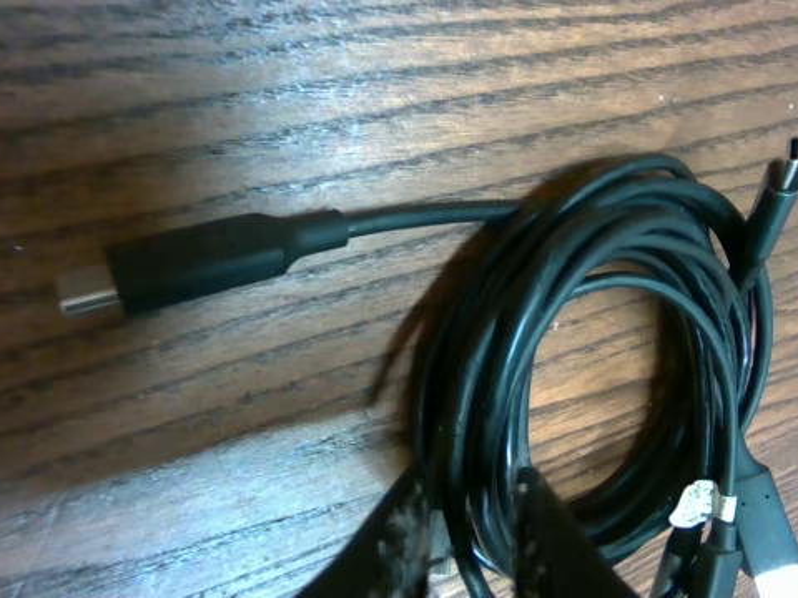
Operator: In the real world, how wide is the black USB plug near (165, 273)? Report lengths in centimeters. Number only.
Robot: 1.1
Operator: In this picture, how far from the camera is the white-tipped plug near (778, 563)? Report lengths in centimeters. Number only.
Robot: 13.2
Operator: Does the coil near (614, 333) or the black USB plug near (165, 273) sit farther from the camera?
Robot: coil
